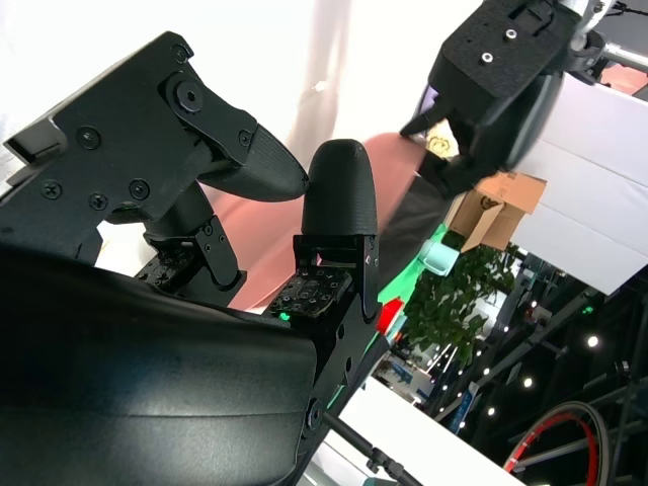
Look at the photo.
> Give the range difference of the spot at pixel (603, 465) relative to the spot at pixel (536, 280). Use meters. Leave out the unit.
-1.53
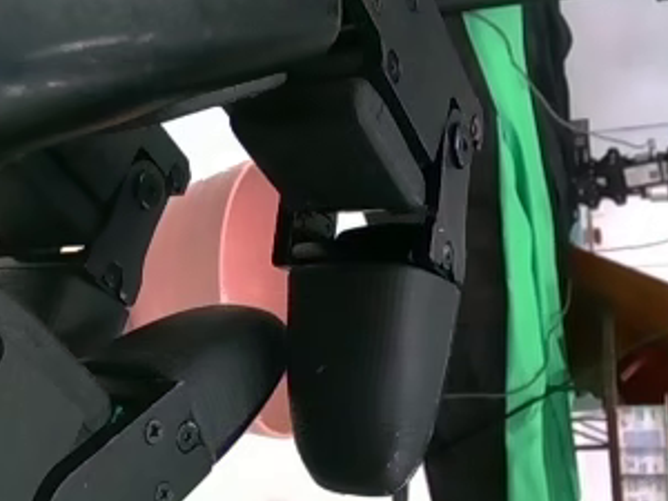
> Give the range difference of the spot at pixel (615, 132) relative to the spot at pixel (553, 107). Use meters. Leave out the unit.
0.87
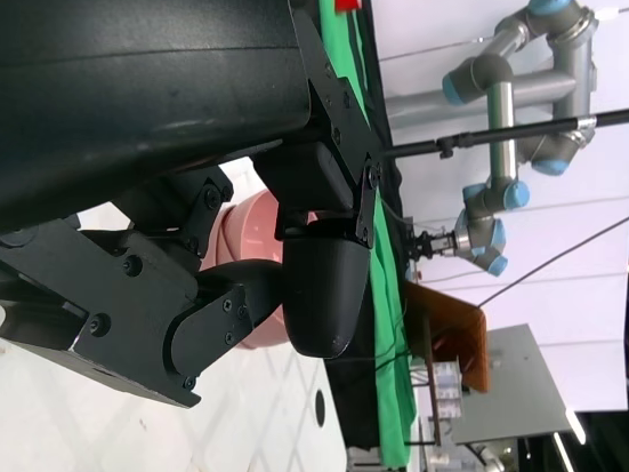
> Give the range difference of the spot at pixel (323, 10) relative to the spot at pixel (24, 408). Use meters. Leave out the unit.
0.57
